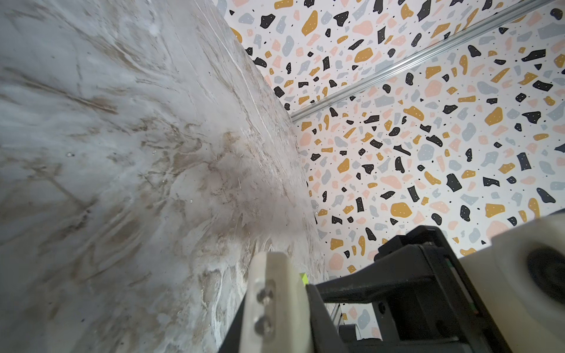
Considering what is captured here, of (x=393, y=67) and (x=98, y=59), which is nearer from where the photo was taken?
(x=98, y=59)

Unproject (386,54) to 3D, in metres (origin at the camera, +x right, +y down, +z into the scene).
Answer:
(0.389, -0.443, 0.716)

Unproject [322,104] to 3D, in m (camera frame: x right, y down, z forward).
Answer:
(0.191, -0.330, 0.865)

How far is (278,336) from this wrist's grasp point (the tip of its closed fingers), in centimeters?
4.2

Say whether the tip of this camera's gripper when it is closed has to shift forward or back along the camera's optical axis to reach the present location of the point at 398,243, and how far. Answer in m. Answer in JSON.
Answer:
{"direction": "forward", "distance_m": 0.069}

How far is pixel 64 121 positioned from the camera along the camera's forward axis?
137 millimetres

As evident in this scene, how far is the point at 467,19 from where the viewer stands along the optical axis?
66.0 centimetres

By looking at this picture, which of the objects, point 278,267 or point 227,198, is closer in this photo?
point 278,267

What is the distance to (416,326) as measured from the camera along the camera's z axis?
0.134 m

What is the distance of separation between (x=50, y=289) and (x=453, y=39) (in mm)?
1098

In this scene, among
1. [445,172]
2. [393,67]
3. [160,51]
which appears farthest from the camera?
[393,67]

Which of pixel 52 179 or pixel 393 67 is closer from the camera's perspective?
pixel 52 179

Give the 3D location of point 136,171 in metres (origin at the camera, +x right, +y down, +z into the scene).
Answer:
(-0.124, -0.011, 0.174)

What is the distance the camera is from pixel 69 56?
15.1 centimetres

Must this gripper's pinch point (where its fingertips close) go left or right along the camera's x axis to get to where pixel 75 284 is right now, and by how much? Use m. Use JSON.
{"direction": "left", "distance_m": 0.122}

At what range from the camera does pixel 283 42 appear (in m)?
0.598

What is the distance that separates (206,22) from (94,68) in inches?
11.48

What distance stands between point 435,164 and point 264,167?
646mm

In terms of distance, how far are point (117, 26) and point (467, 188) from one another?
0.933 meters

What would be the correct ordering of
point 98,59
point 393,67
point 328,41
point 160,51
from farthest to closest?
1. point 393,67
2. point 328,41
3. point 160,51
4. point 98,59

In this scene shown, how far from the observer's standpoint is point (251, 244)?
30.8 cm

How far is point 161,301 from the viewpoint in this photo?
0.534 feet

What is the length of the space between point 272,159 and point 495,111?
2.555 feet

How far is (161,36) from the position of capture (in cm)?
25.2

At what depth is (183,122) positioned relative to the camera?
24.5cm

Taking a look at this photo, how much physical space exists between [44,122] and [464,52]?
3.544 ft

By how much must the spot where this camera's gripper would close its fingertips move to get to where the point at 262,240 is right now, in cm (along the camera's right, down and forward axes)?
(-2.8, 3.7, 24.7)
